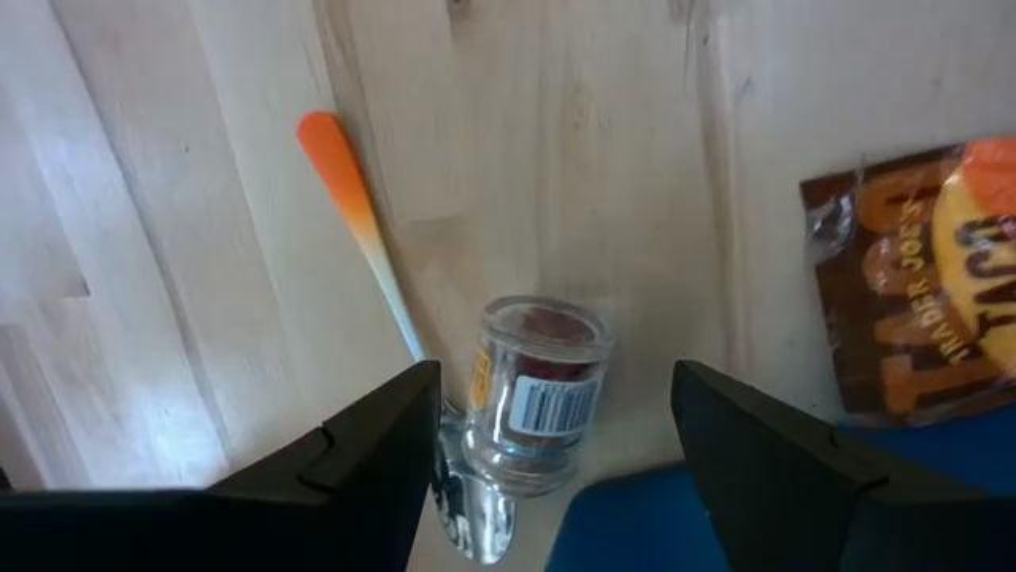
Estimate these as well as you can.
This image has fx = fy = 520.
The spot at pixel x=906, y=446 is 21 millimeters above the table.
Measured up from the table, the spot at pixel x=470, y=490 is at 23 millimeters.
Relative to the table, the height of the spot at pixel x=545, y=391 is 41 millimeters.
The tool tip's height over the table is 70 millimeters.
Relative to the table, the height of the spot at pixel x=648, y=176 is 0 millimeters.
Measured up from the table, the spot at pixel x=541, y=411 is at 41 millimeters.
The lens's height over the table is 169 millimeters.
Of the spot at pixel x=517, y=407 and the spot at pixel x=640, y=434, the spot at pixel x=517, y=407 is higher.
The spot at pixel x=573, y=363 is 35 millimeters above the table.
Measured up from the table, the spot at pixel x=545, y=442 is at 39 millimeters.
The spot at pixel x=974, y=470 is 36 millimeters above the table.
